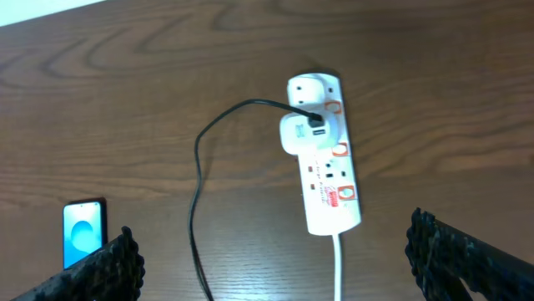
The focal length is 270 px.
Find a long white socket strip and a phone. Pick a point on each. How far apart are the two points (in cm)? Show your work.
Long white socket strip: pixel (314, 88), depth ≈ 34.9 cm
Phone: pixel (84, 212), depth ≈ 42.3 cm
Difference in the image plane ≈ 39.0 cm
Depth difference = 42.3 - 34.9 = 7.4 cm
Distance = √(difference in the image plane² + depth difference²) = √(39.0² + 7.4²) = 39.7 cm
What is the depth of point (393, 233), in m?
0.336
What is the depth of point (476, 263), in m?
0.065
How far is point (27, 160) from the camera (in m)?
0.469
